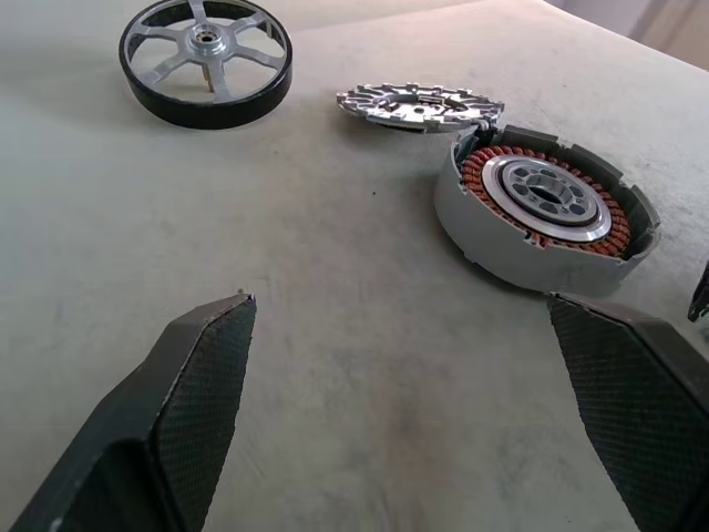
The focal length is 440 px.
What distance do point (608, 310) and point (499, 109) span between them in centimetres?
18.0

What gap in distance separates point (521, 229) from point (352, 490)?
105 millimetres

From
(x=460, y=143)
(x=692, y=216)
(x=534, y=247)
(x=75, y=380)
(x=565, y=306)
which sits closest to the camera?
(x=565, y=306)

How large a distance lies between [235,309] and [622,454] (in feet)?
0.25

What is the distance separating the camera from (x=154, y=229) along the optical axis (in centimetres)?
16.6

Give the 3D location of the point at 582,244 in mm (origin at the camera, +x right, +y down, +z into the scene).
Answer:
(93, -10, 179)

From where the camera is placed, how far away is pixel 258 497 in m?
0.11

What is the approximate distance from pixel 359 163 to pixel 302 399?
131 millimetres

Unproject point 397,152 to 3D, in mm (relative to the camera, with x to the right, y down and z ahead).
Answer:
(22, -63, 233)

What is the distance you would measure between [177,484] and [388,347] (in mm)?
97

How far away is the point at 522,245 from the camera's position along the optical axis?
0.532 feet

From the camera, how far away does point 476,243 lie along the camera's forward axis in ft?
0.56

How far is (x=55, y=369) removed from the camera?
0.401 feet

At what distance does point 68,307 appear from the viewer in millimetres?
136

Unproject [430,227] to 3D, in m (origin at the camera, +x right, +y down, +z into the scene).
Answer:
(0.033, -0.019, 0.198)

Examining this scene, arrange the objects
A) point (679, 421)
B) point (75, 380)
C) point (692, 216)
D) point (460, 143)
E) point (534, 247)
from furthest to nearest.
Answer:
1. point (692, 216)
2. point (460, 143)
3. point (534, 247)
4. point (75, 380)
5. point (679, 421)

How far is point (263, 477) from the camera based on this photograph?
114 millimetres

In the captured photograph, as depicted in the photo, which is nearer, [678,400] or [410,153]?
[678,400]

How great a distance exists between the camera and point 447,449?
131mm

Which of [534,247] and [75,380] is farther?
[534,247]

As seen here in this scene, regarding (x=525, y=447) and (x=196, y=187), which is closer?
(x=525, y=447)

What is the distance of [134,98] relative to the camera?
0.729ft

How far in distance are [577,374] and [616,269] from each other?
102 mm
